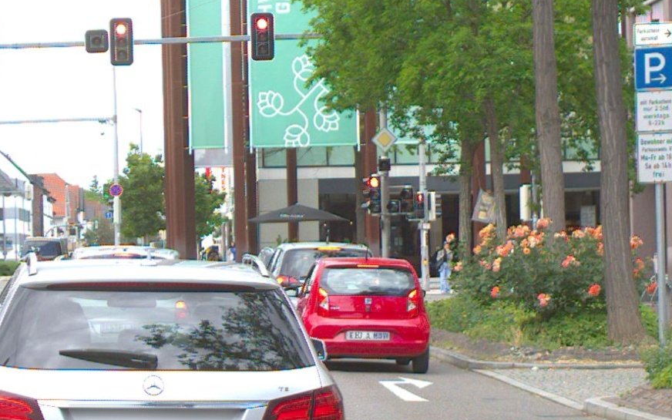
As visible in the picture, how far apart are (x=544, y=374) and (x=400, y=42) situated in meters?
14.9

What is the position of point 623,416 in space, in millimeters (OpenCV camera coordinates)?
(2713, 1935, 25053)

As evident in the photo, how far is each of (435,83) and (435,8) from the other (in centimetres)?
176

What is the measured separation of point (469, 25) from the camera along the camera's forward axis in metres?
45.4

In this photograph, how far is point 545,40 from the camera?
47.2 meters

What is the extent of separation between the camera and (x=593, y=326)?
37274 millimetres

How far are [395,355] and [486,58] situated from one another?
11.9m

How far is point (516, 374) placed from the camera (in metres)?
33.0

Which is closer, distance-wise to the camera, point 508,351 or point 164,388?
point 164,388

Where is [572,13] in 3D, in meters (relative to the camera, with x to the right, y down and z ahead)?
(3.66, -3.02, 41.33)

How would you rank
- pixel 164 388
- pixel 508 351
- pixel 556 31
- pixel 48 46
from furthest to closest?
pixel 48 46
pixel 556 31
pixel 508 351
pixel 164 388

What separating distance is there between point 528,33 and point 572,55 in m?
10.0

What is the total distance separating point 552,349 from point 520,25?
11.4 m

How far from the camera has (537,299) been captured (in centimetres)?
3798

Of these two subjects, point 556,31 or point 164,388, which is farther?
point 556,31

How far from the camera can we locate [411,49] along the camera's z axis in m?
46.6

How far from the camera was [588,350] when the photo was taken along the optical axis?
115ft

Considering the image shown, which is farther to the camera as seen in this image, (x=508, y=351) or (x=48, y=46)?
(x=48, y=46)

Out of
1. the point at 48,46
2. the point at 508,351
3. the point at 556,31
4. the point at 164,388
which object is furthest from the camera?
the point at 48,46

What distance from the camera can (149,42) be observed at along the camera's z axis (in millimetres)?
57378

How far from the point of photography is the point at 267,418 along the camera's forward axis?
35.5 feet

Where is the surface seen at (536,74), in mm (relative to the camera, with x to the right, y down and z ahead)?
(3303, -2223, 43918)

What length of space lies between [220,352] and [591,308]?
27.2m
